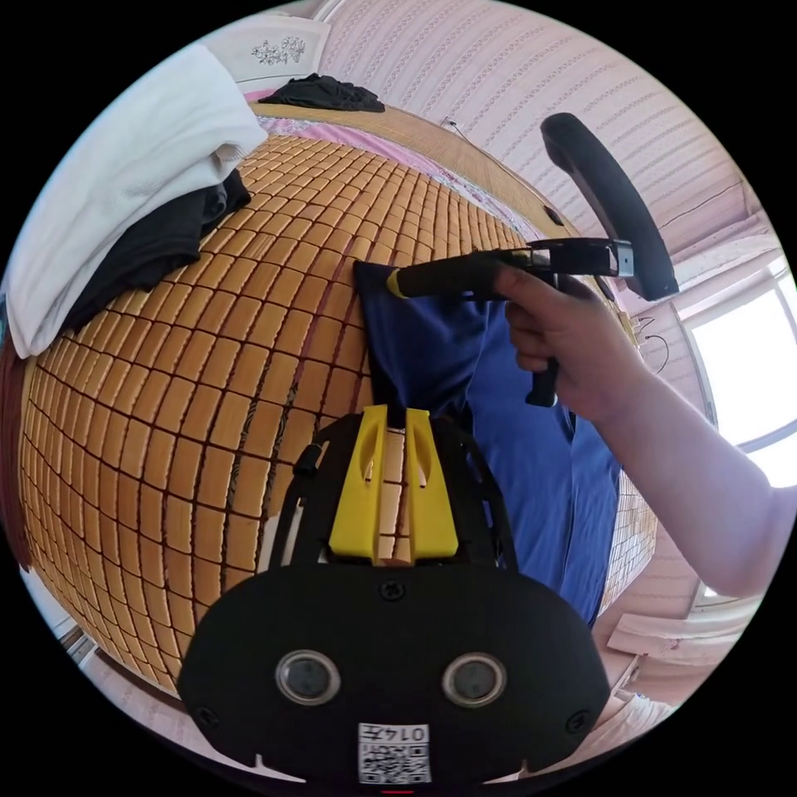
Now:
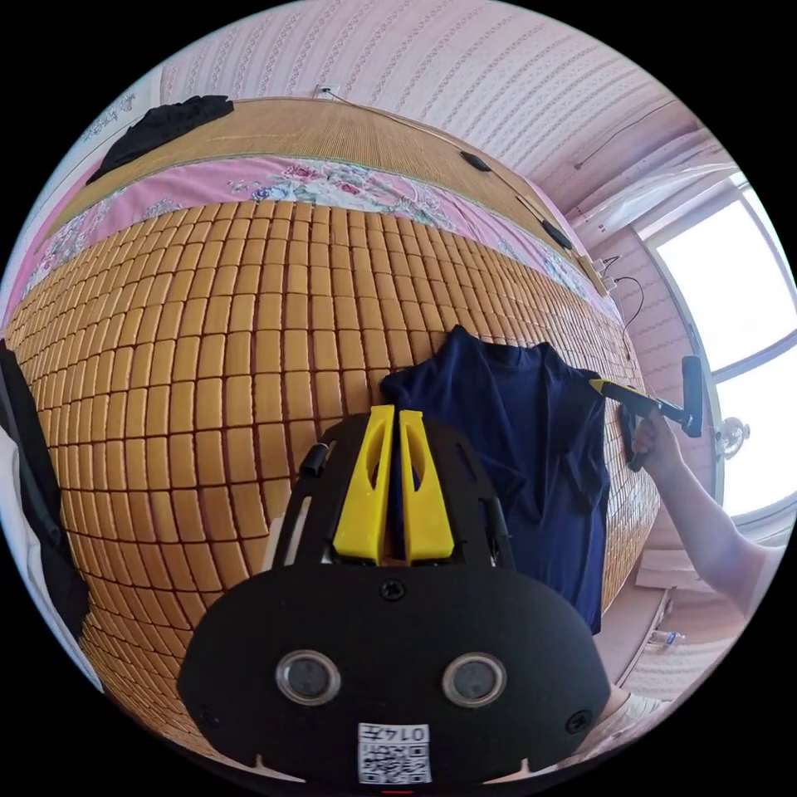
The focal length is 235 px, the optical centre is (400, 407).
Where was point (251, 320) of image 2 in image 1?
[433, 220]
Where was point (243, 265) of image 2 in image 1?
[427, 199]
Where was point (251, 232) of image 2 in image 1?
[428, 188]
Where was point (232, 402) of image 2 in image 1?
[422, 239]
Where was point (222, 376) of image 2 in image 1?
[417, 228]
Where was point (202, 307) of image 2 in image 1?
[406, 200]
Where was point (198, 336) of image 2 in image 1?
[404, 209]
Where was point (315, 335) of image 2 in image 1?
[464, 243]
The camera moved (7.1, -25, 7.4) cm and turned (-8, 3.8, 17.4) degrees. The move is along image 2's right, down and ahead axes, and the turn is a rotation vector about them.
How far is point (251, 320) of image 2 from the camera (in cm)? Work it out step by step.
In image 1: (433, 220)
Lens distortion: too large to triangulate
Estimated depth ≈ 17.7 cm
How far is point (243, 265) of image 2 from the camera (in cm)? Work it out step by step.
In image 1: (427, 199)
Lens distortion: too large to triangulate
Estimated depth ≈ 18.3 cm
